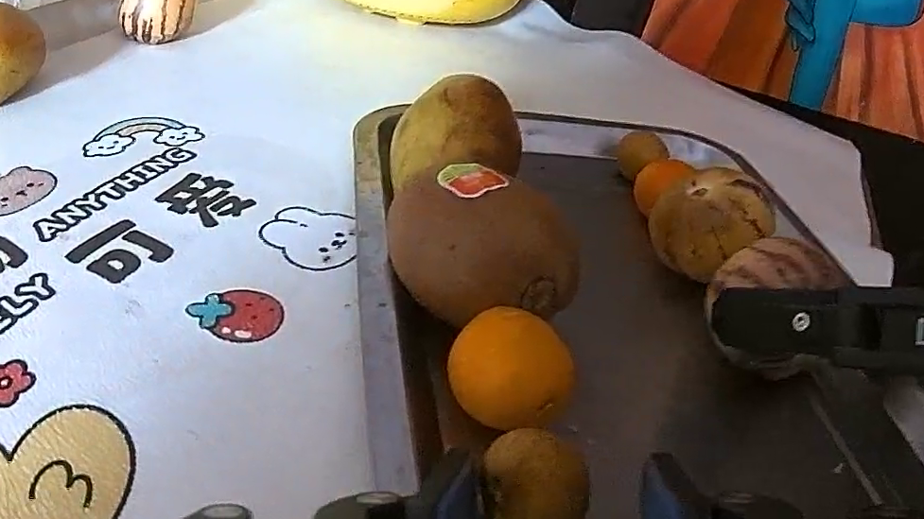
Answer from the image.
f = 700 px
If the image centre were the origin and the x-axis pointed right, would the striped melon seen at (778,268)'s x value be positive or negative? positive
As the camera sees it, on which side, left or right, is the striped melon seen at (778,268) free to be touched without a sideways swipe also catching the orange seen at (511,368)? right
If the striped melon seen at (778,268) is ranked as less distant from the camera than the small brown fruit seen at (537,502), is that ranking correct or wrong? wrong
